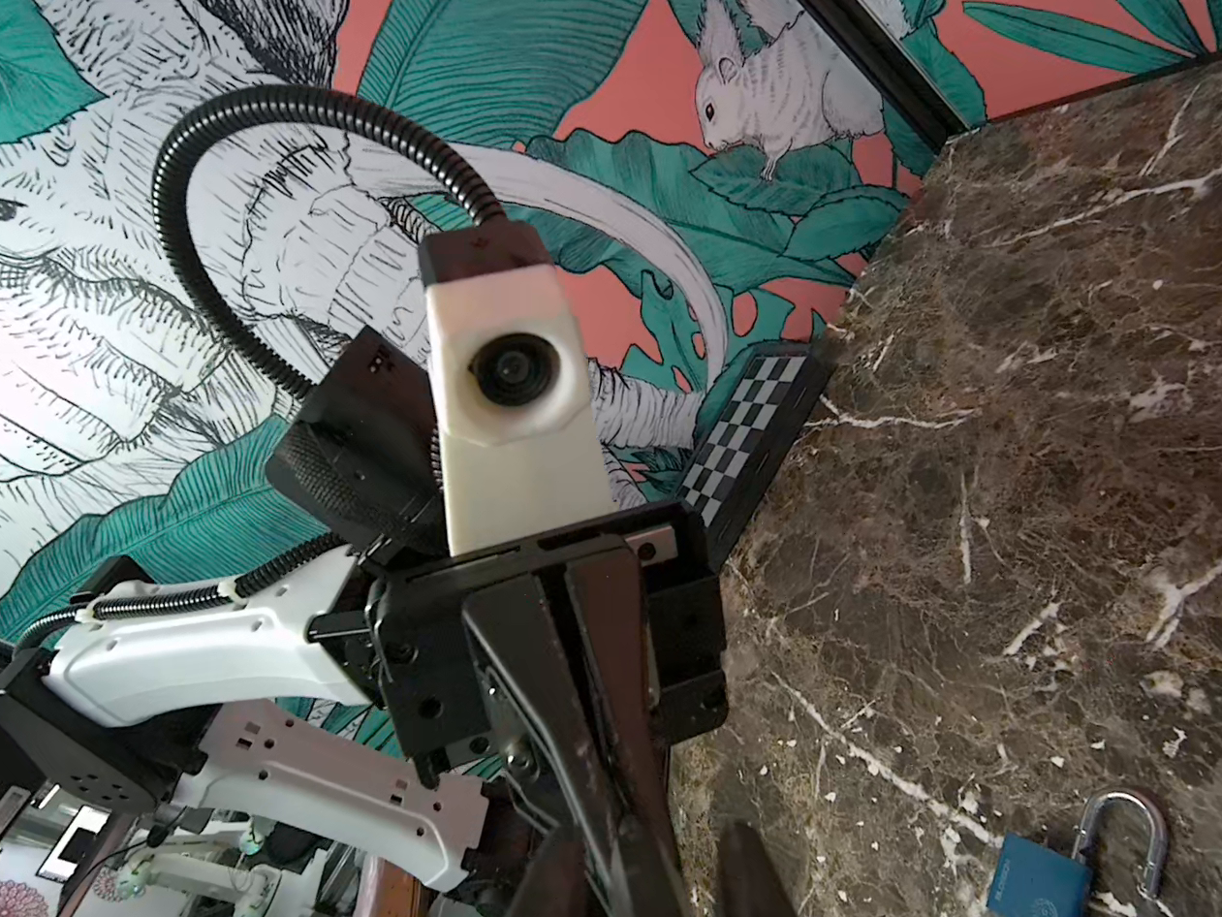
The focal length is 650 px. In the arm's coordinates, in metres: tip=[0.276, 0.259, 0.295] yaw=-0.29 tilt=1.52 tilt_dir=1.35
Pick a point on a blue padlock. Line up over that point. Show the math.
Blue padlock: pixel (1038, 888)
Where the gripper would land: (683, 882)
Error right in the picture ≈ -0.041 m (measured parallel to the ground, though from here the point appears right of the landing spot)
Error up in the picture ≈ 0.105 m
Picture right, in the arm's axes = (cos(yaw), sin(yaw)) = (cos(-0.29), sin(-0.29)) = (0.958, -0.286)
Picture up, in the arm's axes = (-sin(yaw), cos(yaw)) = (0.286, 0.958)
Move = error right × picture right + error up × picture up = -0.041 × (0.958, -0.286) + 0.105 × (0.286, 0.958) = (-0.009, 0.112) m
New position = tip + move = (0.276, 0.259) + (-0.009, 0.112) = (0.267, 0.371) m
Distance to move = √((-0.009)² + 0.112²) = 0.112 m
Lined up before the move (within 0.02 m)? 0.112 ≥ 0.02, so no
